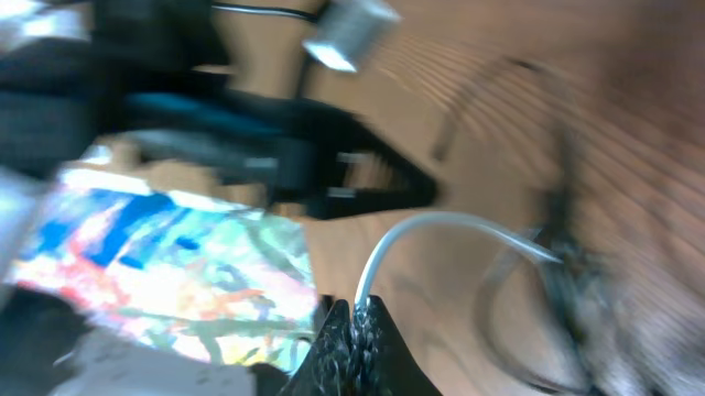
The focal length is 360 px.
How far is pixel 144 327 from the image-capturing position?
43.59 inches

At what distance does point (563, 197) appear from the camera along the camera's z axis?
11.47 inches

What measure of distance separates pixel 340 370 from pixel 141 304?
120.4cm

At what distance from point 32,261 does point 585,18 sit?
4.009 feet

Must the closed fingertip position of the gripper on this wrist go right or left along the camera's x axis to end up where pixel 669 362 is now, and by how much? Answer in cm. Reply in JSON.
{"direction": "right", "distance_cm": 18.8}

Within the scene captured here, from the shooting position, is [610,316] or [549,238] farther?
[549,238]

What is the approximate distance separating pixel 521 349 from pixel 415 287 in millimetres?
162

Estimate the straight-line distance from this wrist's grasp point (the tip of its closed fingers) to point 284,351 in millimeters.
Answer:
1365

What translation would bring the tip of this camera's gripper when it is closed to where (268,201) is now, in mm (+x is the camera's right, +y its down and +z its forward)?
(-42, -32, 92)

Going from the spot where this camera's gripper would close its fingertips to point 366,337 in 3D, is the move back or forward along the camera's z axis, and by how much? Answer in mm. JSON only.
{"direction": "back", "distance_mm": 22}

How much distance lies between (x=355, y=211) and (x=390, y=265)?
31.7cm

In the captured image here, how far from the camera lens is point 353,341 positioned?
72mm

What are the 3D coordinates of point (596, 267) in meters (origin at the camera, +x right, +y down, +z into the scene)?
(0.178, 0.052, 0.255)

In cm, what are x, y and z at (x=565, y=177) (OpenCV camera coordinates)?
(17.9, -1.5, 29.3)

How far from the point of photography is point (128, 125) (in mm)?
197

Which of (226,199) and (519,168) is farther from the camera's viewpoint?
(226,199)

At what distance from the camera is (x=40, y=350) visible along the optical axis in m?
0.317

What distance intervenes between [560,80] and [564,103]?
0.082 feet

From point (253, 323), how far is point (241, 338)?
0.079 m

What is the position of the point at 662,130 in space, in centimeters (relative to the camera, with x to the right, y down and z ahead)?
(21.0, -4.4, 23.7)

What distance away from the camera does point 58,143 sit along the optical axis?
0.592 feet

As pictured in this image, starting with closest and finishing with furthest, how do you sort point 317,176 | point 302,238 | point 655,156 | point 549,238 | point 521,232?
point 317,176 < point 655,156 < point 549,238 < point 521,232 < point 302,238

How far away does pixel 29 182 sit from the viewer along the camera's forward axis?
0.191 meters

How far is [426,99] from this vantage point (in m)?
0.520

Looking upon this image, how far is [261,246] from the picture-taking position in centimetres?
104.1

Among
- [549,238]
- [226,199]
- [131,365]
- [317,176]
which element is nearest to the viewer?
[317,176]

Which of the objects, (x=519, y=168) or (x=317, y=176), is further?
(x=519, y=168)
